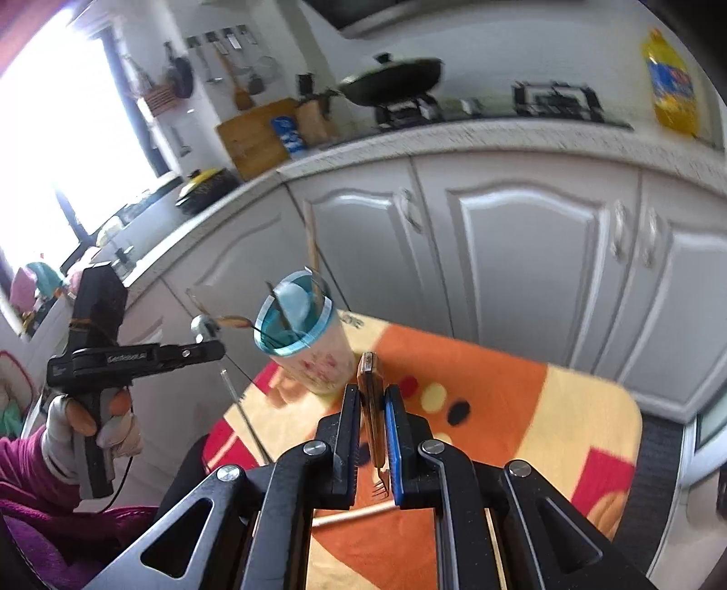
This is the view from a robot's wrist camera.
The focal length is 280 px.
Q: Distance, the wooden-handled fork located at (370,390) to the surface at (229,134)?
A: 114.7 cm
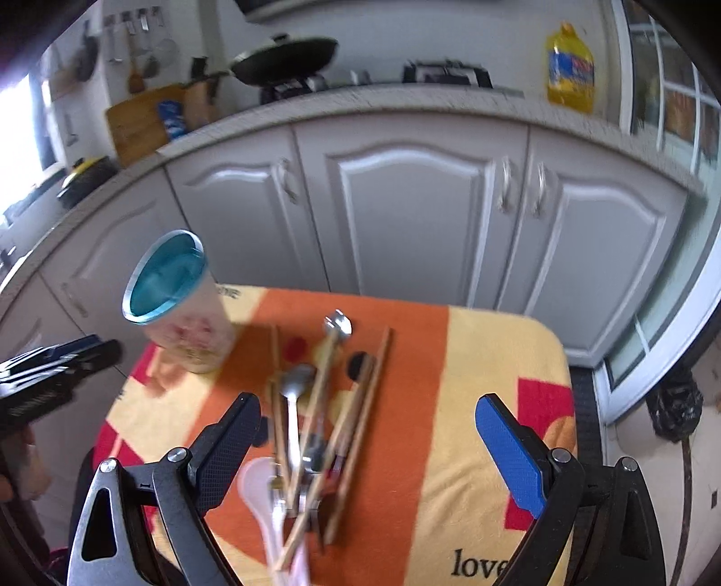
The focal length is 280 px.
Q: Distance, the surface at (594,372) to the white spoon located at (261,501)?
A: 107.2 cm
